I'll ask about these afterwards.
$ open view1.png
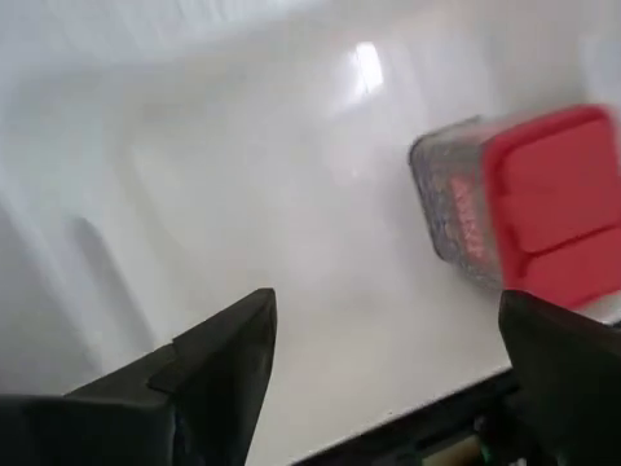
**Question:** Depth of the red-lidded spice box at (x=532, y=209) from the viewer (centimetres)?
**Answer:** 12.4 cm

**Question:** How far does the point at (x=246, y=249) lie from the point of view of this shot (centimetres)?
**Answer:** 20.7 cm

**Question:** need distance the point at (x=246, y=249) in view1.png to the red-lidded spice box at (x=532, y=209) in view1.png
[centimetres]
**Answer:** 13.0 cm

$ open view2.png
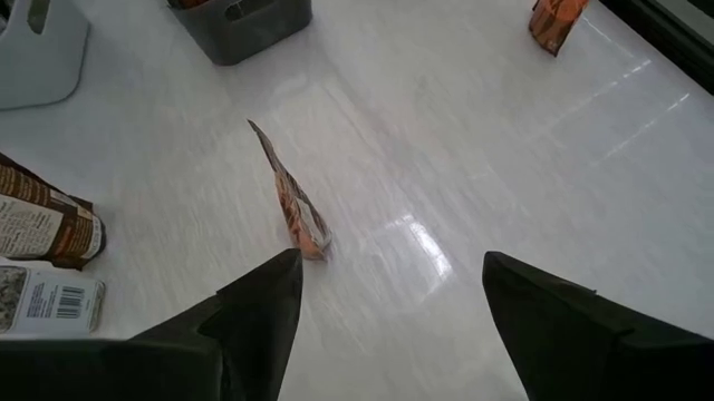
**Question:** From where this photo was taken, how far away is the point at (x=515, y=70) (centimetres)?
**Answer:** 36.3 cm

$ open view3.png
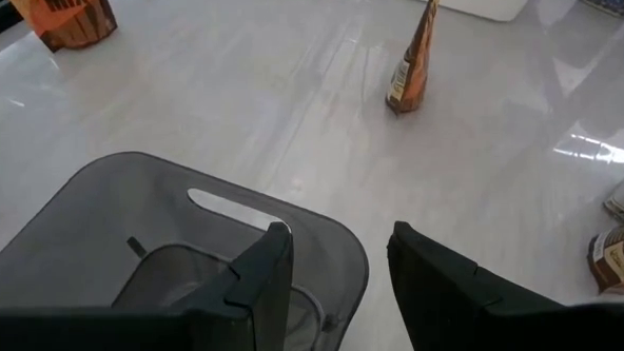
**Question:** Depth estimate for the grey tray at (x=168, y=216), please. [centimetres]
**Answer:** 19.4 cm

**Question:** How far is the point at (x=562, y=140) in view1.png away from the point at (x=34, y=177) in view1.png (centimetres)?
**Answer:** 20.9 cm

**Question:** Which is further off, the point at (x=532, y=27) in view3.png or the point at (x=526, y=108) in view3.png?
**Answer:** the point at (x=532, y=27) in view3.png

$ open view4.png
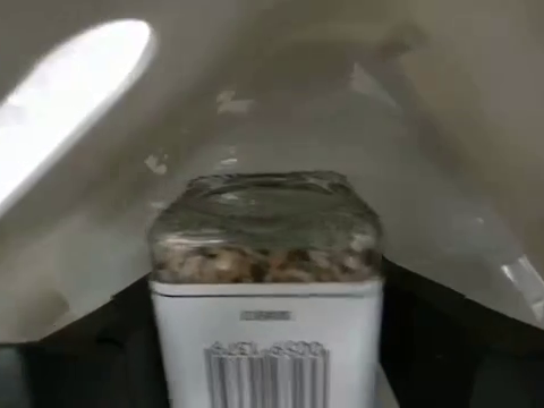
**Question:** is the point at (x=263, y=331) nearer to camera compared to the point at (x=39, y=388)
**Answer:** no

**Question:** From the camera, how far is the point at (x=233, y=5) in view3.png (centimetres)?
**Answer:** 39.4 cm

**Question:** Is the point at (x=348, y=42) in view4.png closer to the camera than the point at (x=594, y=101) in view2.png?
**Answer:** yes

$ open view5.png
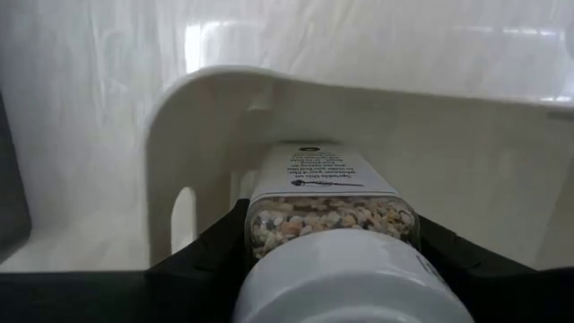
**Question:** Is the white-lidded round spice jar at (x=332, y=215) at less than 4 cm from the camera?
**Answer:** no

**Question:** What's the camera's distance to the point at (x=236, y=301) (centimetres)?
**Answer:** 6.6 cm

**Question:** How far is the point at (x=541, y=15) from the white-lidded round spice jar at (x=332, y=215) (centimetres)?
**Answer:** 16.0 cm

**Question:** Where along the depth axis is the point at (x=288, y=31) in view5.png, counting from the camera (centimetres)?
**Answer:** 14.1 cm

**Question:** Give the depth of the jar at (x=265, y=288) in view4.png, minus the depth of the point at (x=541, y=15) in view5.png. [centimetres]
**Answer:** -7.8 cm

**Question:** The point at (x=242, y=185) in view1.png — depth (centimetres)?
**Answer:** 20.1 cm

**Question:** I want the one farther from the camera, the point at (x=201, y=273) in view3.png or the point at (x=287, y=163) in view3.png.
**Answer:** the point at (x=287, y=163) in view3.png

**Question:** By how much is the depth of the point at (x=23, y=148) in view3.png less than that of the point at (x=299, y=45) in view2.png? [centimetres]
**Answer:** 13.8 cm

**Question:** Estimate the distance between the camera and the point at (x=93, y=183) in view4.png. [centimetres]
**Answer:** 9.6 cm

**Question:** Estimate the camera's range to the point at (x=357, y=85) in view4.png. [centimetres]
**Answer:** 8.7 cm

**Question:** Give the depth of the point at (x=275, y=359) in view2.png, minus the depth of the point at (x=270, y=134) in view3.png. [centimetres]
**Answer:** -20.4 cm

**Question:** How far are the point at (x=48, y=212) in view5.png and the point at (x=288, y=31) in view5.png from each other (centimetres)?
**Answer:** 16.8 cm

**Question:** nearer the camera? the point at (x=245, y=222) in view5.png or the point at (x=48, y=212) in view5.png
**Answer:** the point at (x=245, y=222) in view5.png

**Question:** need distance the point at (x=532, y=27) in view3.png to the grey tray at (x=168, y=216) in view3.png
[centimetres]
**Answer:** 46.5 cm

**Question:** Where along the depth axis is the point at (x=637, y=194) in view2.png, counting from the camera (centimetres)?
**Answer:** 30.8 cm

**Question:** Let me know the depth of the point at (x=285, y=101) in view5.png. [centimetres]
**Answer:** 15.1 cm

